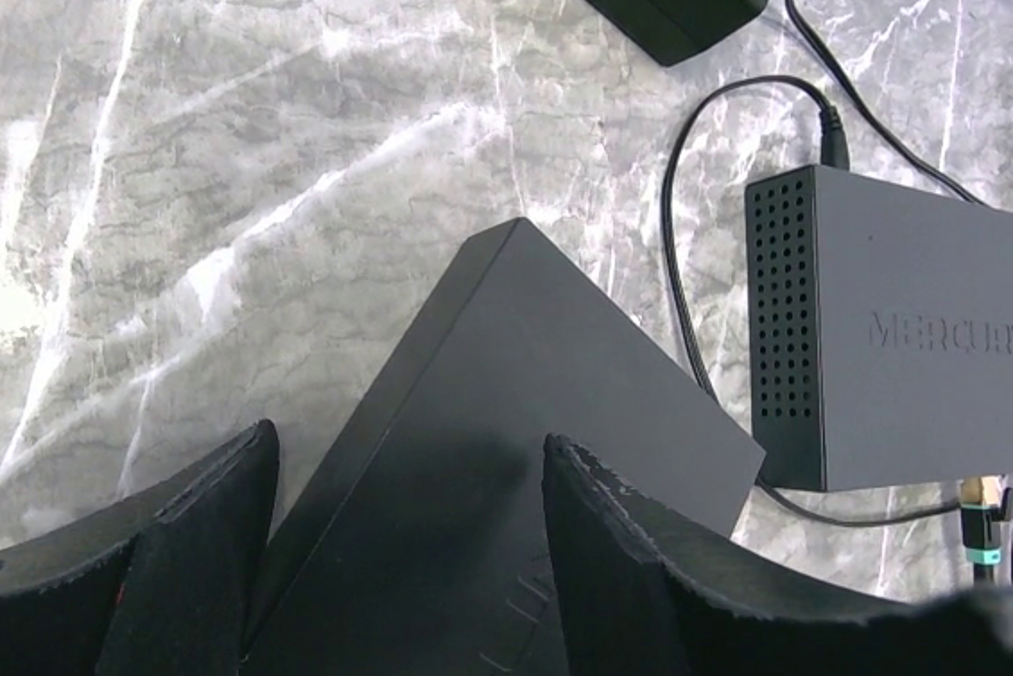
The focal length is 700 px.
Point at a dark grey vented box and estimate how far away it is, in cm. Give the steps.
Position in the image: (886, 323)
Edge pixels: (878, 182), (878, 486)
Size in pixels = 486 - 182 = 304 px
Physical size ~ 9.8 cm
Depth = focal length * physical size / size in pixels = 700 * 9.8 / 304 = 22.6 cm
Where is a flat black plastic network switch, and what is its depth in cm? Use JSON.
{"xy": [501, 359], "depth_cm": 15.1}
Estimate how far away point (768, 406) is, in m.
0.22
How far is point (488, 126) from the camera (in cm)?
18.6
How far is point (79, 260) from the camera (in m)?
0.14
